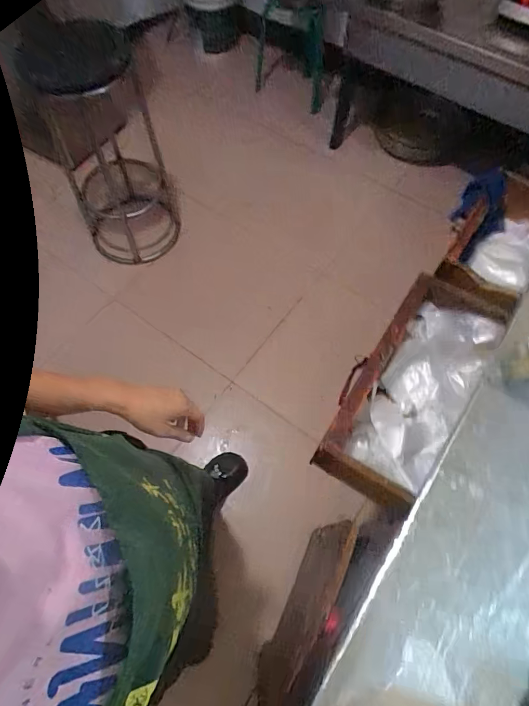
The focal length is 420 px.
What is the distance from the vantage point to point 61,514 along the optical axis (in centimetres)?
25.6

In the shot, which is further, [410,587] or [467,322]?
[467,322]

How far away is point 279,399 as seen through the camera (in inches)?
58.31

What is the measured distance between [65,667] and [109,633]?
0.037 metres

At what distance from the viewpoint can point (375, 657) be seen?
0.483 metres

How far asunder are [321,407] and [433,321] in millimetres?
703

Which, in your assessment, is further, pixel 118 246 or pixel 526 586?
pixel 118 246

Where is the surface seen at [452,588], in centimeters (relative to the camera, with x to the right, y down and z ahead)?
(23.5, 29.4, 51.9)

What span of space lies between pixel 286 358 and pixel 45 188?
1.190 metres

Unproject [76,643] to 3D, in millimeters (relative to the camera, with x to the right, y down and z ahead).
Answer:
(-107, 165, 236)

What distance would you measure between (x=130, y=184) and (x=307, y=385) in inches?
42.52

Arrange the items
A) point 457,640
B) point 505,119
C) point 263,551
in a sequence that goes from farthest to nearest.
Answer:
point 505,119 → point 263,551 → point 457,640

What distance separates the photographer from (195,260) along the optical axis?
179.4 cm

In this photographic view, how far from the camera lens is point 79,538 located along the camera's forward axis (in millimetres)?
260

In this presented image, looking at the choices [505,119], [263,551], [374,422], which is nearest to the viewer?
[374,422]

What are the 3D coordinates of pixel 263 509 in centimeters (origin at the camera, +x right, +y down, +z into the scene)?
(-0.2, 49.4, 131.3)

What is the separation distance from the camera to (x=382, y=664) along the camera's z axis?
0.476 m

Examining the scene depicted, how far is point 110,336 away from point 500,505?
1457 mm

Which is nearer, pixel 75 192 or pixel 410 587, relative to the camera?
pixel 410 587

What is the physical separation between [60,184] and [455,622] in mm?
1856

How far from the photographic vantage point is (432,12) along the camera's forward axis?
1.653 meters

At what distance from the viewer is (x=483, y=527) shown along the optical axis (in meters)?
0.547

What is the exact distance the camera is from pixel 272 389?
149.6 cm
